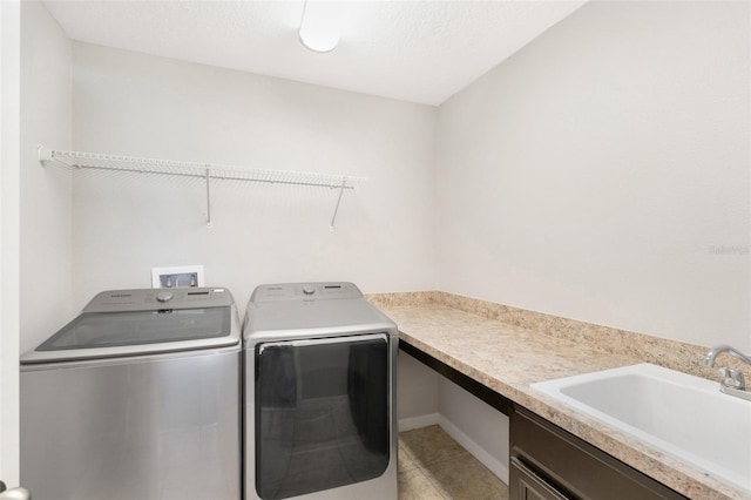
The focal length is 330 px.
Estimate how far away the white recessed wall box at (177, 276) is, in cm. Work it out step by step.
Edge pixels: (151, 277), (204, 275)
Physical size ≈ 31.7 cm
Size in the image = √((204 − 151)² + (277 − 275)²) = 53 px
Depth = focal length × physical size / size in the image = 330 × 31.7 / 53 = 197.4 cm
